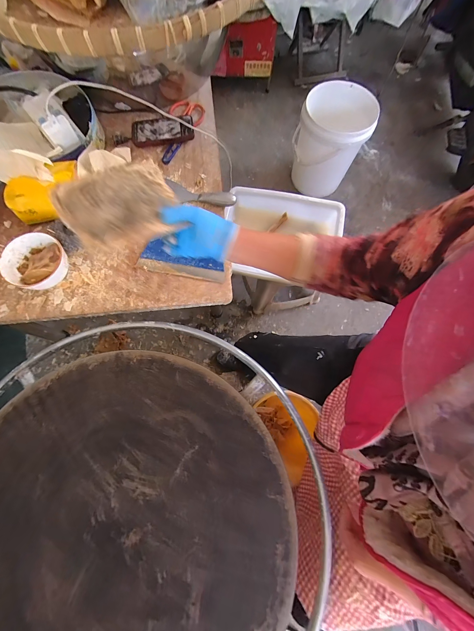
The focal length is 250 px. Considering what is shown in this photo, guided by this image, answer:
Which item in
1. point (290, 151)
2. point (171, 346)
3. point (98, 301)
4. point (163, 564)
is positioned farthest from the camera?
point (290, 151)

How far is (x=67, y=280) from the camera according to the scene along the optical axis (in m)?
0.538

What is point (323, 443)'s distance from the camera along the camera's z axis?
0.570 meters

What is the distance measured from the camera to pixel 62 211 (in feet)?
1.132

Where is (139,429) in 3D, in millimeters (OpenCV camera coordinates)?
(-172, 202, 440)

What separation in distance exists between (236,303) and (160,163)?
61.6 centimetres

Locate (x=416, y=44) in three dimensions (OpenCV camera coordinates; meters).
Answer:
(0.905, -1.369, 1.256)

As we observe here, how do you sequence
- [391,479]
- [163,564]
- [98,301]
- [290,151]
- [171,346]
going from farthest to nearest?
[290,151], [171,346], [98,301], [163,564], [391,479]

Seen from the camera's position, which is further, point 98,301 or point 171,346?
point 171,346

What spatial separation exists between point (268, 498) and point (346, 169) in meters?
1.277

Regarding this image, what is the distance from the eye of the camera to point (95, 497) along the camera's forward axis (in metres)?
0.413

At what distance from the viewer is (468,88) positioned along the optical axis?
1053 mm

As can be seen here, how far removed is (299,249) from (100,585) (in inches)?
23.82

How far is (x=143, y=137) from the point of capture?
2.101 feet

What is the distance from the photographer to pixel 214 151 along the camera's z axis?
677 mm

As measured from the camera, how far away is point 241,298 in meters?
1.125

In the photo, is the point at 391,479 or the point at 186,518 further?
the point at 186,518

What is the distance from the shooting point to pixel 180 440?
0.440 meters

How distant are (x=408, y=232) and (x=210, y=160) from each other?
0.580 meters

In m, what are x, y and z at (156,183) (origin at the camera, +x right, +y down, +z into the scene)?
(-0.127, -0.209, 0.392)

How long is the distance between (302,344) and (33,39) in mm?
794

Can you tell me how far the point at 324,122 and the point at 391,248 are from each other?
44.15 inches

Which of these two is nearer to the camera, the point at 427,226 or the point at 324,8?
the point at 427,226
